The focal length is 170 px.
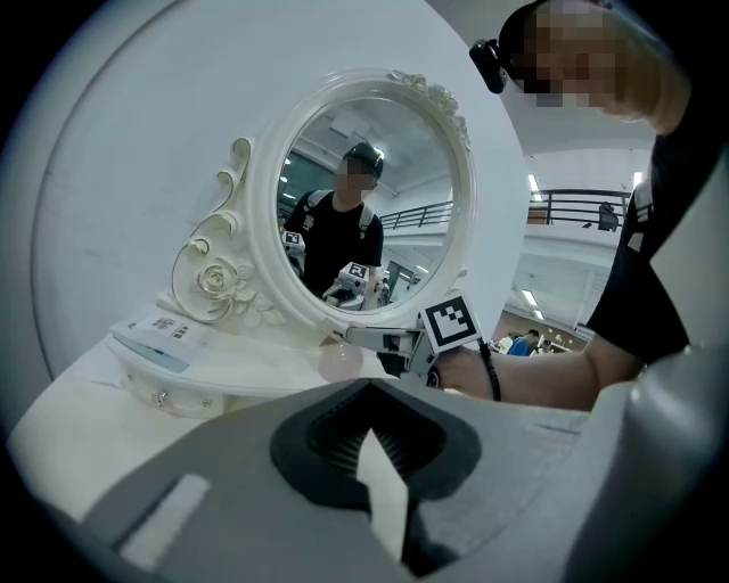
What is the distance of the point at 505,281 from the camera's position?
2.369 feet

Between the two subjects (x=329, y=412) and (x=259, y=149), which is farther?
(x=259, y=149)

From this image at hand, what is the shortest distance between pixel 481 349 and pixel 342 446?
8.24 inches

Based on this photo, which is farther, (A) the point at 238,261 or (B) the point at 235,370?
(A) the point at 238,261

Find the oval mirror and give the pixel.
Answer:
(365, 216)

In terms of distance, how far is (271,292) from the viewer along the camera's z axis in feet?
0.890

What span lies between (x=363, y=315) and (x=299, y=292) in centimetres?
16.1

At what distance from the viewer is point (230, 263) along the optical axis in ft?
0.761

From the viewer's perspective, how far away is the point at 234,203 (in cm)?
21.2

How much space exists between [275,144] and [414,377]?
1.375 feet

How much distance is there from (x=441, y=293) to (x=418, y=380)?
296 mm

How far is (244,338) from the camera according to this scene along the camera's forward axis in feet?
0.882

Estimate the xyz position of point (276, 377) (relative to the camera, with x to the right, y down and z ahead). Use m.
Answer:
(-0.132, 0.126, 0.225)

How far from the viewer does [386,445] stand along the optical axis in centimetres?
8.4

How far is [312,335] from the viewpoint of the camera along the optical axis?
32.7cm

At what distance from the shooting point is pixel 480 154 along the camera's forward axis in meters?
0.413

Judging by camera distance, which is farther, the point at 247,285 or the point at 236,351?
the point at 247,285

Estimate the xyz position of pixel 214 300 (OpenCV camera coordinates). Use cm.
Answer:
(-24.7, 1.2, 23.1)
